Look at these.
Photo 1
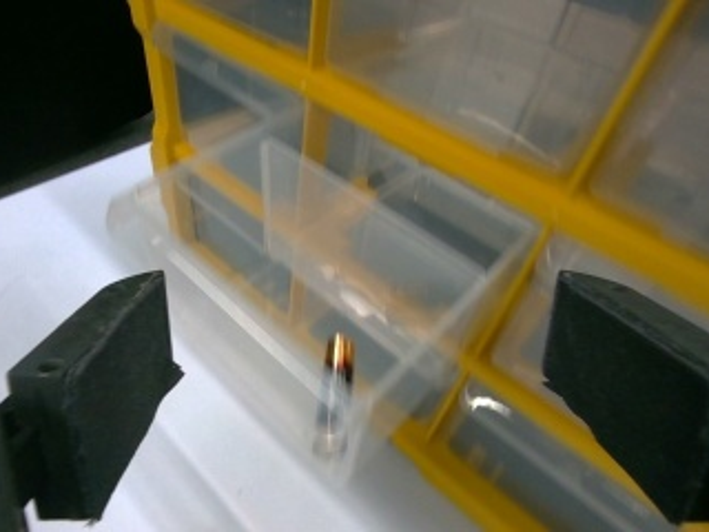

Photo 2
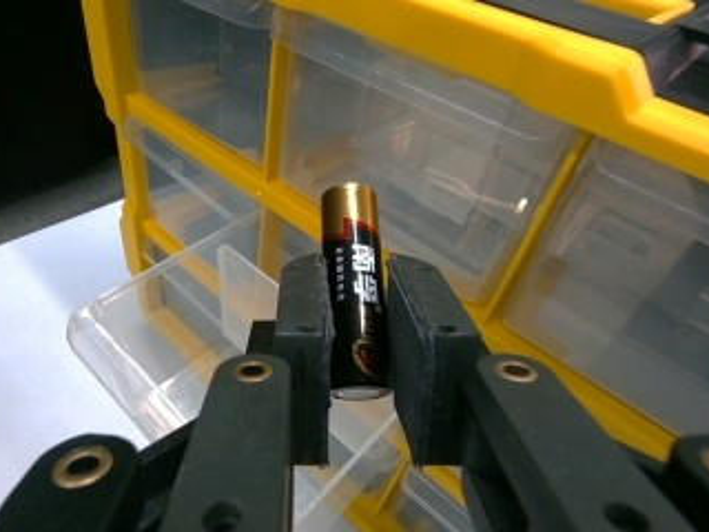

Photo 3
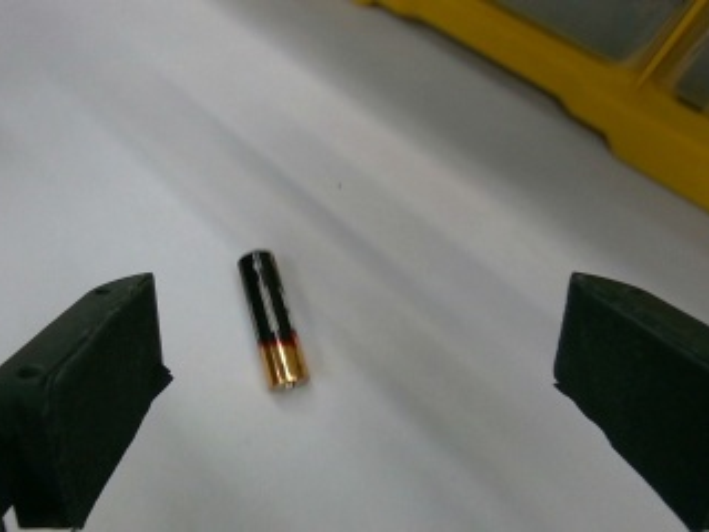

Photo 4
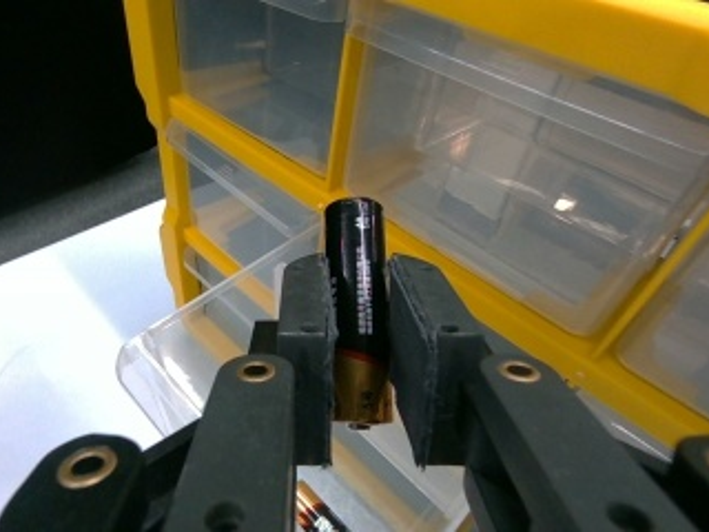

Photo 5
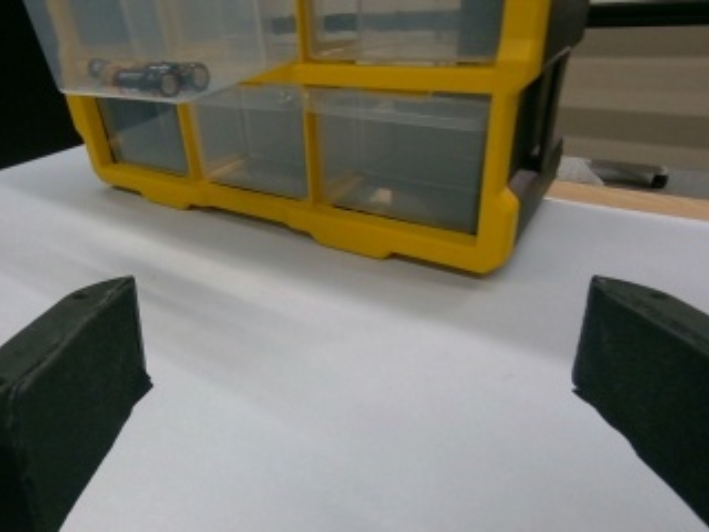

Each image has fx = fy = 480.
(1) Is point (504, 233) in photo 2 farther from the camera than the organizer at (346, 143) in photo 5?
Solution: no
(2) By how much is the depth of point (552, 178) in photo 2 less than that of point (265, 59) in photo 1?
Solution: 0.081 metres
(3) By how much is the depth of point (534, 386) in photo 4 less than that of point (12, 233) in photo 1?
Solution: 0.338 metres
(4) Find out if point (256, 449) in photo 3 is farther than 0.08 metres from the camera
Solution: yes
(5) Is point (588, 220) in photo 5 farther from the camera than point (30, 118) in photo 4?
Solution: no
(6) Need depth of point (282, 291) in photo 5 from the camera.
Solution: 0.291 metres
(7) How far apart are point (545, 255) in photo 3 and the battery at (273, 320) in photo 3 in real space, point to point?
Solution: 0.105 metres
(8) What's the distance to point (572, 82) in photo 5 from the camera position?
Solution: 1.290 metres
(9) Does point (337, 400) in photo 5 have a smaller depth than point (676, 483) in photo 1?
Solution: no
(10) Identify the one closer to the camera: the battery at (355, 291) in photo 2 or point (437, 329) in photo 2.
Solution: point (437, 329) in photo 2
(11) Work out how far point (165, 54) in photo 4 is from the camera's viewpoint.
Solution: 0.248 metres
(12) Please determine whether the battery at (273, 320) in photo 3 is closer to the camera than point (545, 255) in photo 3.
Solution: yes
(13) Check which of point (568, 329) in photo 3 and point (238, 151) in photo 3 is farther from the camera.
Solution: point (238, 151) in photo 3
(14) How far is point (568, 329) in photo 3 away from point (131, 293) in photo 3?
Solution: 0.083 metres
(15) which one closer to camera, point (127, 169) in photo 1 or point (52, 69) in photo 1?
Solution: point (127, 169) in photo 1
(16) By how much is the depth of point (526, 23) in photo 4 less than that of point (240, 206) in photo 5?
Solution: 0.246 metres
